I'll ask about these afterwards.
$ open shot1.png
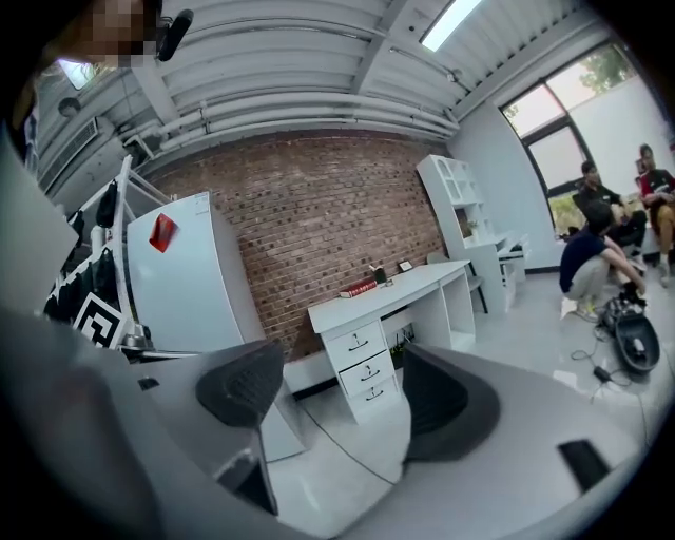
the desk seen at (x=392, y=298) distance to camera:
0.84 m
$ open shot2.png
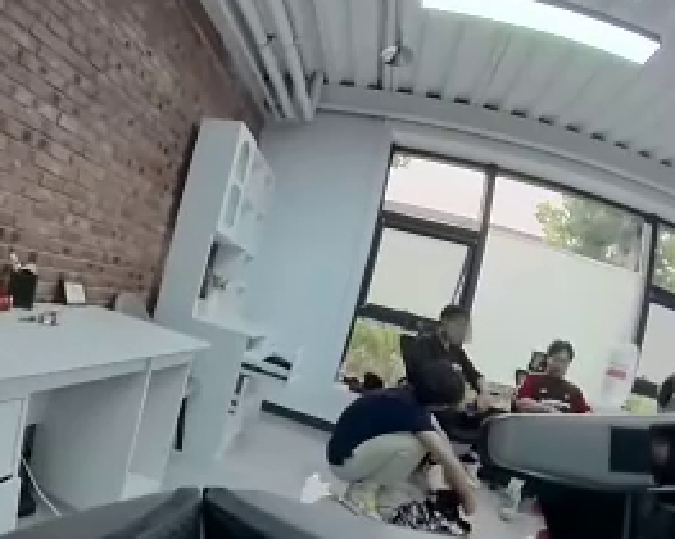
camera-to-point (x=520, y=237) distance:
3.55 m
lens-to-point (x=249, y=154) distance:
2.28 m
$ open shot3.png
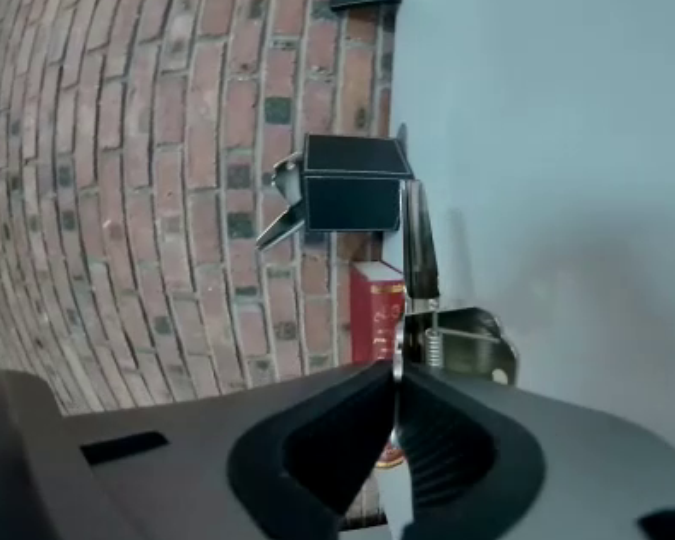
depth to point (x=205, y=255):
0.41 m
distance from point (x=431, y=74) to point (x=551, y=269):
0.21 m
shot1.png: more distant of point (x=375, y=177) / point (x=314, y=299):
point (x=375, y=177)
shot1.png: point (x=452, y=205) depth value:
1.43 m
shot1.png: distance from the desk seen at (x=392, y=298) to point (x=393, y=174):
1.50 m
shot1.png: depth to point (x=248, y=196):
1.18 m
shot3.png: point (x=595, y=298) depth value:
0.07 m
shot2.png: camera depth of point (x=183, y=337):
1.37 m
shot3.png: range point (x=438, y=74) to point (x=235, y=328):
0.47 m
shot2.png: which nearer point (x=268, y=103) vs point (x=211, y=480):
point (x=211, y=480)
